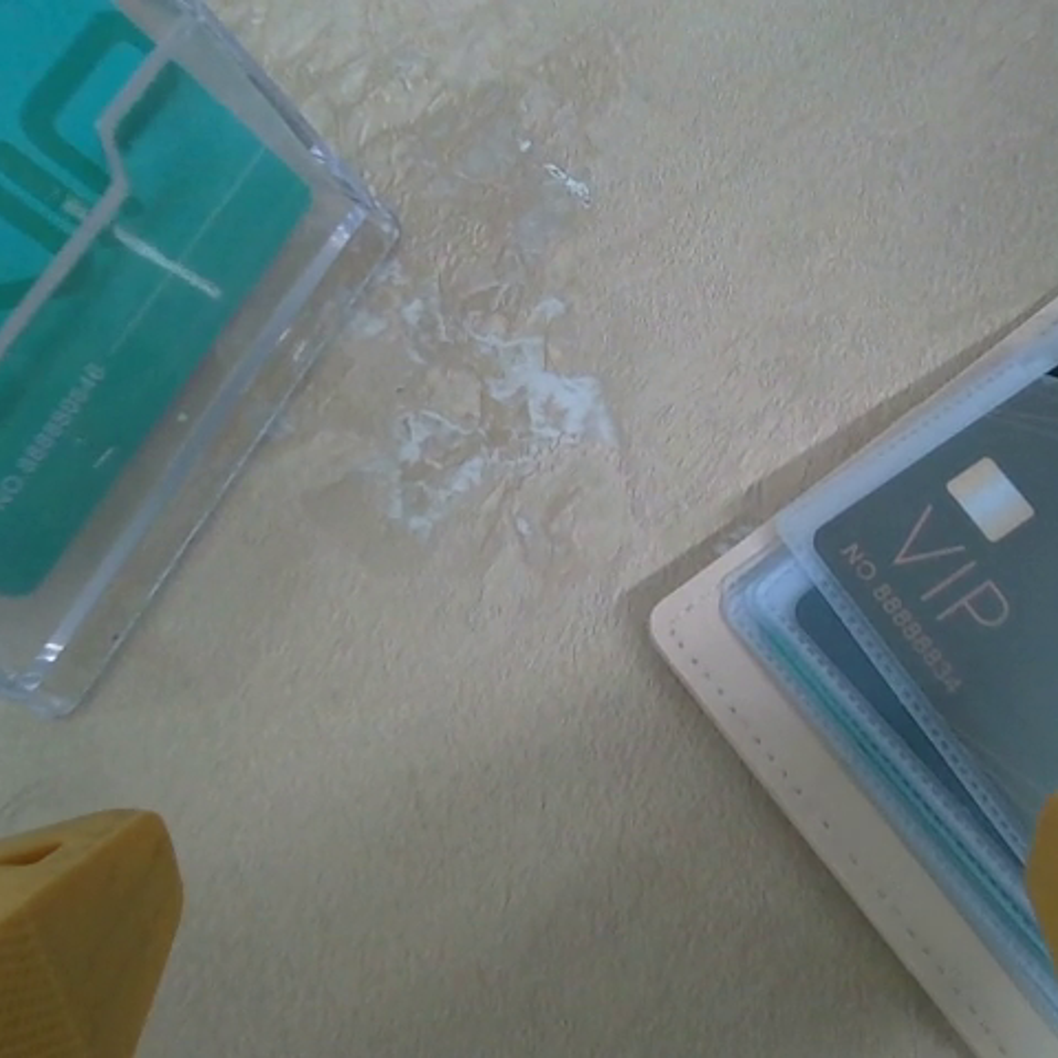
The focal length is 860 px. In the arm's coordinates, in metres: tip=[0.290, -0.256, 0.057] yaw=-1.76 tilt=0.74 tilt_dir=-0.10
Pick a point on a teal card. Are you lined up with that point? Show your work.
Teal card: at (1, 87)
Where the gripper would land if lowered vertically: (614, 818)
Error right in the picture ≈ -0.084 m
Error up in the picture ≈ 0.100 m
Picture right, in the arm's axes = (cos(yaw), sin(yaw)) = (cos(-1.76), sin(-1.76)) = (-0.188, -0.982)
Picture up, in the arm's axes = (-sin(yaw), cos(yaw)) = (0.982, -0.188)
Move = error right × picture right + error up × picture up = -0.084 × (-0.188, -0.982) + 0.100 × (0.982, -0.188) = (0.114, 0.064) m
Goal = tip + move = (0.290, -0.256) + (0.114, 0.064) = (0.404, -0.192) m
Length of the move = √(0.114² + 0.064²) = 0.131 m
Lined up (within 0.02 m)? 0.131 ≥ 0.02, so no
